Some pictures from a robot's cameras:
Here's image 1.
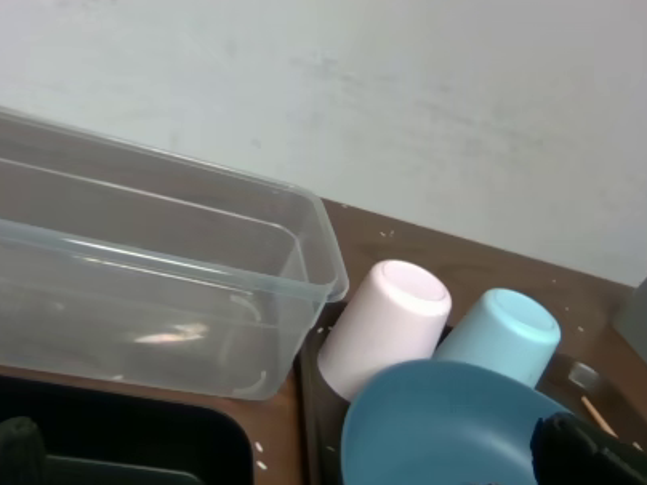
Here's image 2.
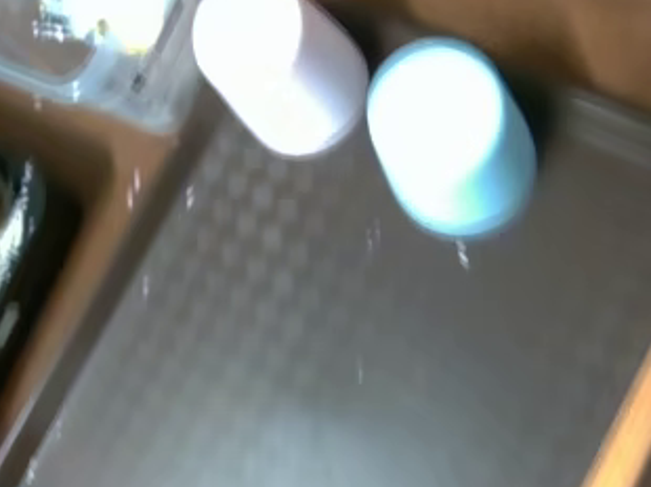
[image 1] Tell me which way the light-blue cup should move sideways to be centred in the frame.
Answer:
Left.
